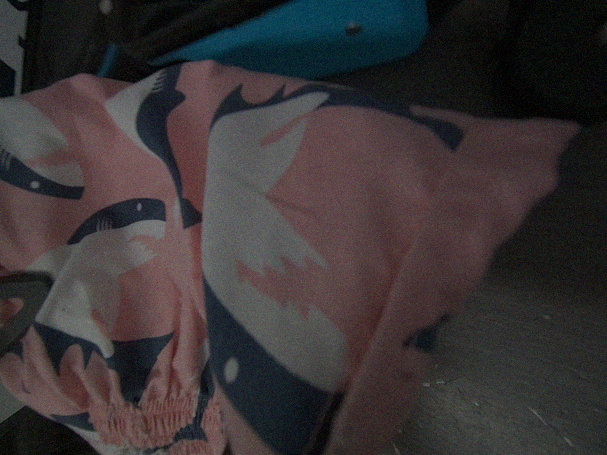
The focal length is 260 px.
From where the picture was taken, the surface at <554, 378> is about 152mm away.
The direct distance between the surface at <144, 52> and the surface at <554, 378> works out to 318mm.
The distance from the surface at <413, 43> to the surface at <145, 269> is 205mm.
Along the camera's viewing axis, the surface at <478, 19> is 163mm out.
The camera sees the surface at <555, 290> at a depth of 151mm.
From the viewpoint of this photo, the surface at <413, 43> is 158mm away.
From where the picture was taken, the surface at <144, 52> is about 178mm away.
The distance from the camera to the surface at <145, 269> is 151mm.
